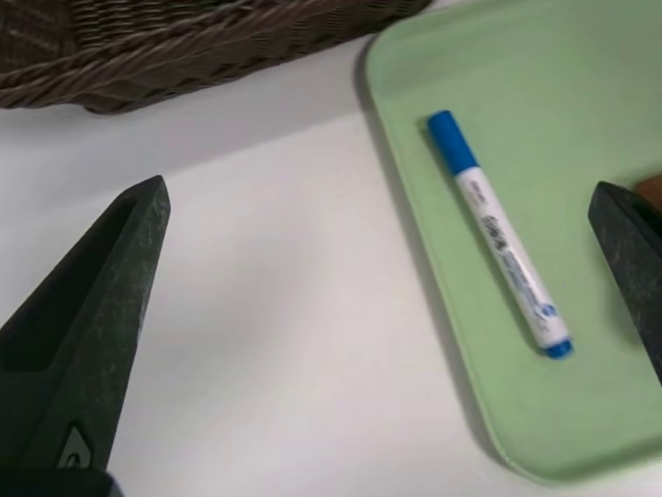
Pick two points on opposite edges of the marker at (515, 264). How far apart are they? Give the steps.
True span ≈ 14.4 cm
Opposite edges: (437, 112), (563, 356)
Apparent span = √((563 - 437)² + (356 - 112)²) = 275 px
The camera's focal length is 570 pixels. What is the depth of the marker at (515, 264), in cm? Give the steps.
Distance from the camera = focal length · true span / apparent span = 570 · 14.4 / 275 = 29.8 cm
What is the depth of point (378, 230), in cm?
32.4
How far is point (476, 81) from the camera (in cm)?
34.0
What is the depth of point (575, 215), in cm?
31.2
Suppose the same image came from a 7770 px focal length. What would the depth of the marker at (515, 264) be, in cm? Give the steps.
Distance from the camera = focal length · true span / apparent span = 7770 · 14.4 / 275 = 406.9 cm
